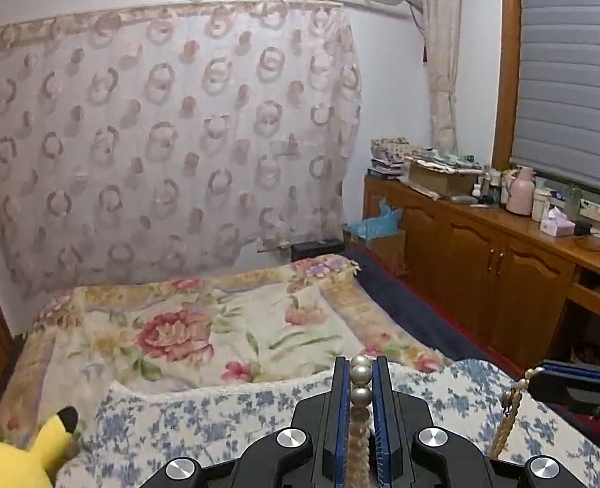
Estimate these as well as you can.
How far is point 343,334 from where the picture was taken? (Unit: centimeters) Leave out the unit.

108

I need to know which is nearer the camera, point 599,461 or point 416,94.

point 599,461

Distance of point 416,94 relative to point 574,341? (Unit: centimeters) Leave out the unit.

188

How far away from the viewer does point 203,229 sit? (Unit: centimeters) Leave out the unit.

209

So how far is point 331,284 from point 307,247? (Unit: centimeters) Leave out the unit.

94

How far away from the viewer does point 307,247 sit? (Unit: centimeters) Leave out the unit.

231

Estimate how far from the lens point 331,284 is. (Unit: centimeters) Leave out the unit.

138

Depth to point 574,341, please. (Unit: centimeters) Leave out the unit.

126

